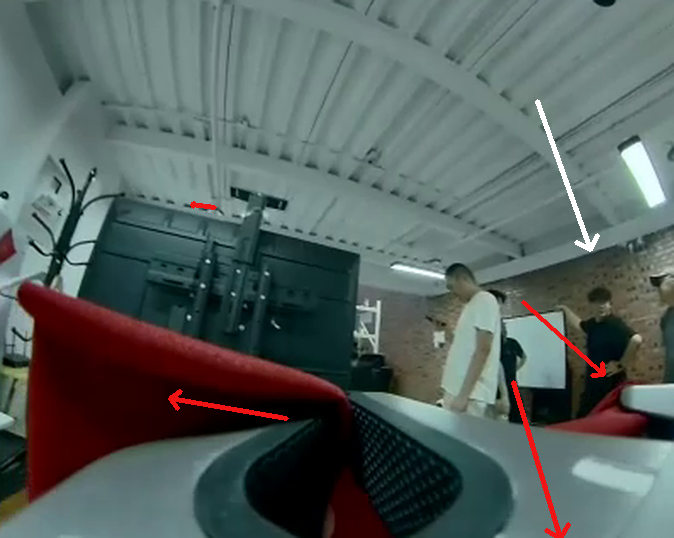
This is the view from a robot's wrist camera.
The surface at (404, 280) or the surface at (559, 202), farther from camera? the surface at (404, 280)
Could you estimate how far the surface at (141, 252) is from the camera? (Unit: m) ~0.86 metres
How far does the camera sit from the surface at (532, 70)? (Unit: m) ~1.14 metres
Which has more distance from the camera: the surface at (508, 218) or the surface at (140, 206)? the surface at (508, 218)
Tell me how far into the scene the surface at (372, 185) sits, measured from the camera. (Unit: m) ~2.59 metres
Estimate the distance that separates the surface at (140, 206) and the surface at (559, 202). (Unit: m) ~3.70 metres
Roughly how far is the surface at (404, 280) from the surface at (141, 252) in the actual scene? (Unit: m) ~4.17 metres
